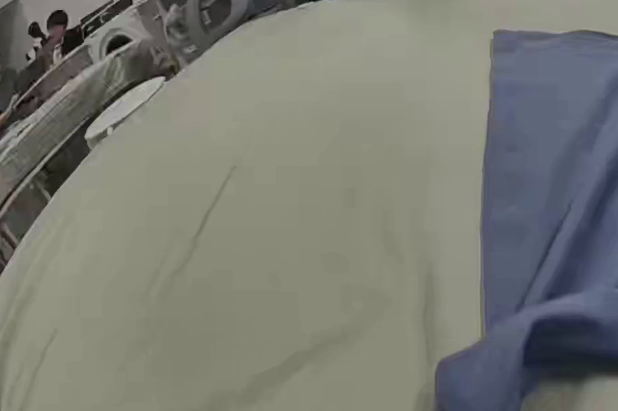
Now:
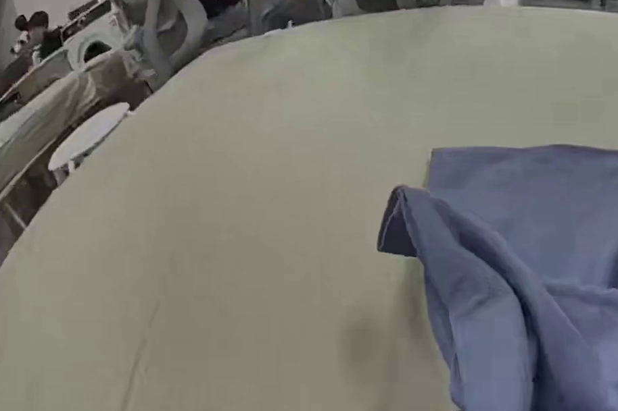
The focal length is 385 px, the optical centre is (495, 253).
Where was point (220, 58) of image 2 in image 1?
[262, 24]
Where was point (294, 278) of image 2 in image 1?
[367, 140]
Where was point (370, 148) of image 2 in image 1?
[422, 62]
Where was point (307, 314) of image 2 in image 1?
[383, 158]
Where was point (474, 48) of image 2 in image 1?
[501, 0]
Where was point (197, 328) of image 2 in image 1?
[271, 185]
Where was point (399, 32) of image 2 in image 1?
out of view
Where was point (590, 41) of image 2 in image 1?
out of view
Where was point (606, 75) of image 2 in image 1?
out of view
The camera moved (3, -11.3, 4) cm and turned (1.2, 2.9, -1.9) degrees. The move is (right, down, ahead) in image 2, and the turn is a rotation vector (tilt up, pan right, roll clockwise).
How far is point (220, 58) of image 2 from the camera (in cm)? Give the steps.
In image 1: (262, 24)
Lens distortion: too large to triangulate
Estimated depth ≈ 70.4 cm
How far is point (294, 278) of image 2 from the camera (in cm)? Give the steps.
In image 1: (367, 140)
Lens distortion: too large to triangulate
Estimated depth ≈ 26.3 cm
